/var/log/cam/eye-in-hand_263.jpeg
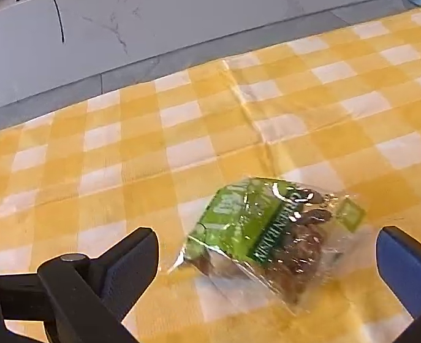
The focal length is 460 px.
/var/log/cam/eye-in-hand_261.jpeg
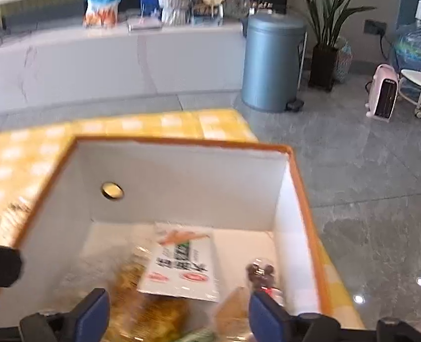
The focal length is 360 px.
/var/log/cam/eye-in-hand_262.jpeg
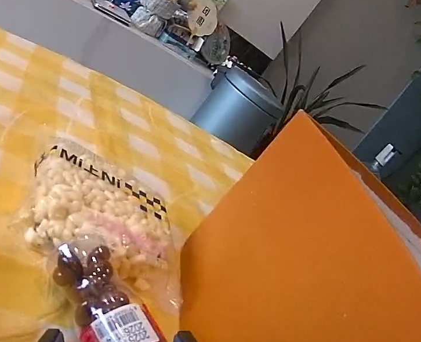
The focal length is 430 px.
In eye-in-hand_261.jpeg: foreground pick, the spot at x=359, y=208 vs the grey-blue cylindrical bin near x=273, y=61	the spot at x=359, y=208
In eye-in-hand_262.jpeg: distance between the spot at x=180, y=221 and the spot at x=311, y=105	167.8 cm
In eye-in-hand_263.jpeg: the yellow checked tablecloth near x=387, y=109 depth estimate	29.9 cm
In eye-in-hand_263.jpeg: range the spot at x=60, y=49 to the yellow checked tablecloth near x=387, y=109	123.3 cm
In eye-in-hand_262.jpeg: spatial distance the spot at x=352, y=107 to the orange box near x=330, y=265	220.4 cm
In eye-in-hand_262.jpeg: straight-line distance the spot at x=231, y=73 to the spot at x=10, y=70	124.5 cm
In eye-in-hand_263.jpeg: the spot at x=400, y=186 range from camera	24.2 cm
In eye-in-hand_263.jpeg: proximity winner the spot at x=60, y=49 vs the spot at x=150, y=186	the spot at x=150, y=186
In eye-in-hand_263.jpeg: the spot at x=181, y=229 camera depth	25.6 cm
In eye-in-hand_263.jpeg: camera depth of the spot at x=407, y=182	24.3 cm
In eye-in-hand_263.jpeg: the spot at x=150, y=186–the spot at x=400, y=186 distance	15.3 cm
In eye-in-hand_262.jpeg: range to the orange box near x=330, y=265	15.2 cm
